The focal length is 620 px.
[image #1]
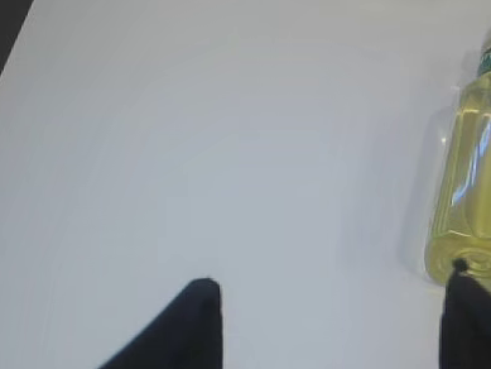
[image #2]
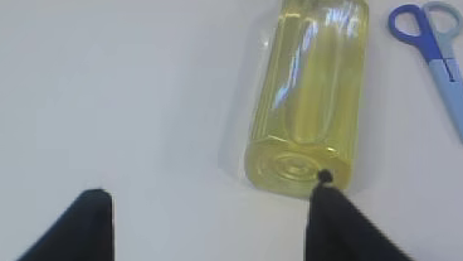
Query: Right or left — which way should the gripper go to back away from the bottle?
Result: Left.
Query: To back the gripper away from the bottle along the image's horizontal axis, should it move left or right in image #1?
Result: Left.
